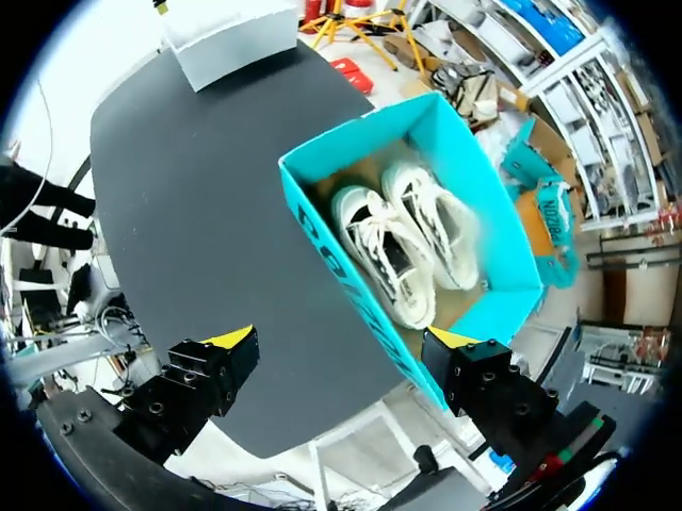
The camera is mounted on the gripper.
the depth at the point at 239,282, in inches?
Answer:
13.9
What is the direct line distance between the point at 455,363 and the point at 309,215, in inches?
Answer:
8.5
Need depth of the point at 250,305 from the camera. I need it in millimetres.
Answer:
354
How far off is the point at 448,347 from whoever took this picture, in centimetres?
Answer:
8.4
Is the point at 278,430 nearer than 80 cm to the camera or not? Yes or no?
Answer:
yes
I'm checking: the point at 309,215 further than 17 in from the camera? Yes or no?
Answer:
no
